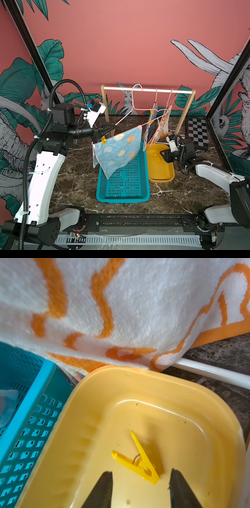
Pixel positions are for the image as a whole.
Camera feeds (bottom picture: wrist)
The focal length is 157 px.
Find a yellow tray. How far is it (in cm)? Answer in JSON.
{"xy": [158, 377], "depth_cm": 14.8}
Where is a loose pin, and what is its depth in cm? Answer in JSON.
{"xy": [143, 463], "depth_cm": 17.2}
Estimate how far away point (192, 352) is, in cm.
21.9
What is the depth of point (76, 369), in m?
0.153
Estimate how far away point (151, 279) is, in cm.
7.7
